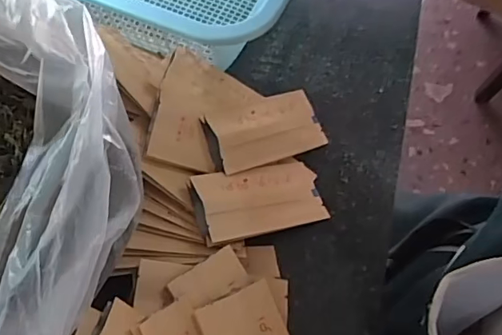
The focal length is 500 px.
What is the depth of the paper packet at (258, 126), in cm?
40.3
